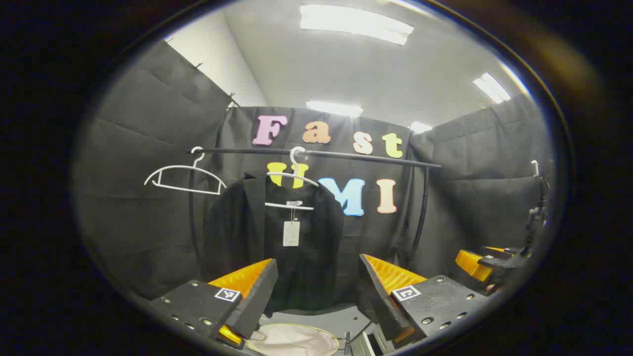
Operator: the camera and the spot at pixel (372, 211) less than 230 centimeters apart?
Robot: yes
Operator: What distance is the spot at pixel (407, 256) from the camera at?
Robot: 87 centimeters
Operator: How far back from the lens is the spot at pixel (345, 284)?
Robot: 98 centimeters
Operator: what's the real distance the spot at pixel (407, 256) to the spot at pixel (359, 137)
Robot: 113 centimeters
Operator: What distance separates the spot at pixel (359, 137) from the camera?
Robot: 122 centimeters
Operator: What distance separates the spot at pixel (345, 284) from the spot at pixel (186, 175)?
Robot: 154 centimeters
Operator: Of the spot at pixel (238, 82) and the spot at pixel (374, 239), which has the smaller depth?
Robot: the spot at pixel (374, 239)
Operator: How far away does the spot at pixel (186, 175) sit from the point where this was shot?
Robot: 87 centimeters
